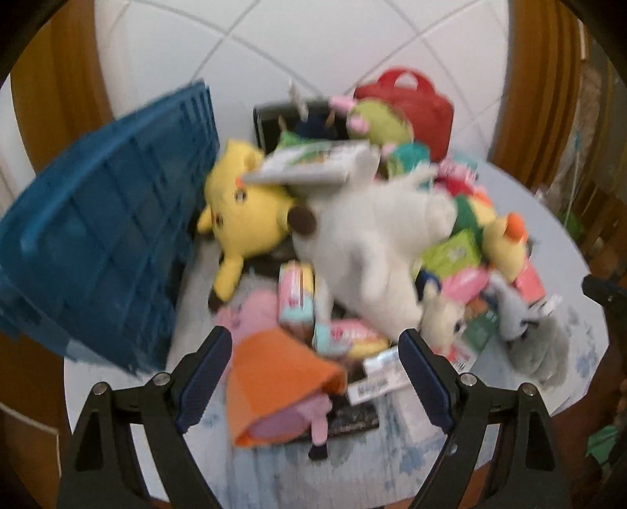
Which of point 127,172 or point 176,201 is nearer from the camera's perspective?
point 127,172

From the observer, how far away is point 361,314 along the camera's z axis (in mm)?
264

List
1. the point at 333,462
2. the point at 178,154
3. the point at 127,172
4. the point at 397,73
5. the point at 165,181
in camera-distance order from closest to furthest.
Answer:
the point at 127,172 → the point at 333,462 → the point at 165,181 → the point at 178,154 → the point at 397,73

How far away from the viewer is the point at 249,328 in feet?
0.895

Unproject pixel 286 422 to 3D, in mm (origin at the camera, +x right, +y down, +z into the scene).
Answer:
(-26, 153, 194)

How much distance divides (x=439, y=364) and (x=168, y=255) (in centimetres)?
31.1

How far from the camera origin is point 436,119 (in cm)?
52.0

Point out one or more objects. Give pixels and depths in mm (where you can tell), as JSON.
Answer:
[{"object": "blue container", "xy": [102, 243]}, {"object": "white plush", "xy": [376, 243], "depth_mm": 228}]

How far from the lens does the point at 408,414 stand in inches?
9.81

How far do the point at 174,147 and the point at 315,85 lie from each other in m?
0.532

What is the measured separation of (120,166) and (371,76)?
74.9 centimetres

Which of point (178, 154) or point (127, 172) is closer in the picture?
point (127, 172)

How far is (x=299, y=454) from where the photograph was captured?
0.743ft

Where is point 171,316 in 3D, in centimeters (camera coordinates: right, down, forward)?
(-18.4, 6.9, 26.9)

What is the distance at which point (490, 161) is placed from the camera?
80.1cm

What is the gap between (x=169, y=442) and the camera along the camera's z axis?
4.4 centimetres

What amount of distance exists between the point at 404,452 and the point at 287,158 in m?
0.430

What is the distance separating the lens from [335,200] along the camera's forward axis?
284 millimetres
